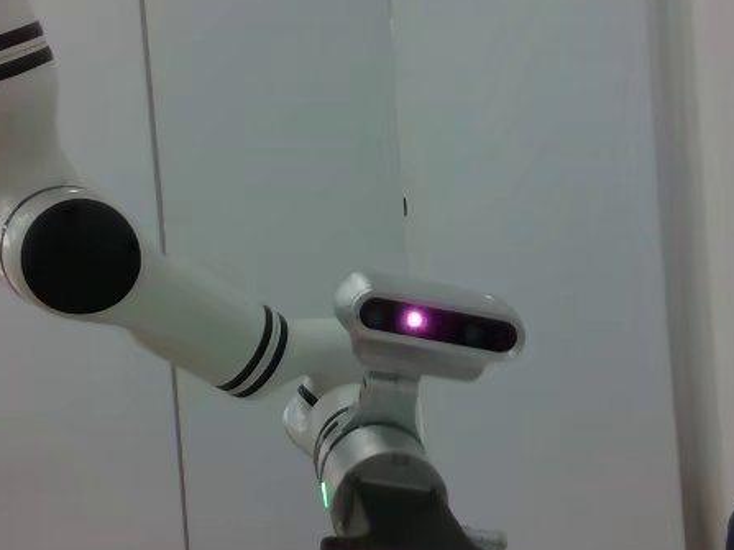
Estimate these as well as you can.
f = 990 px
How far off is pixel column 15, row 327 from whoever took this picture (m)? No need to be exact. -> 1.5 m
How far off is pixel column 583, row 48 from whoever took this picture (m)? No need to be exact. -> 1.5 m
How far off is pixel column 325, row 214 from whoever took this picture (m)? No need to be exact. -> 1.6 m
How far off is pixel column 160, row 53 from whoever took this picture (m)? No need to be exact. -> 1.6 m
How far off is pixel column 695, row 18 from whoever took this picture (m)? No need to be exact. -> 1.4 m
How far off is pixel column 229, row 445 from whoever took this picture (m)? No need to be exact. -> 1.5 m
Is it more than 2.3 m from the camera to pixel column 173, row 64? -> No
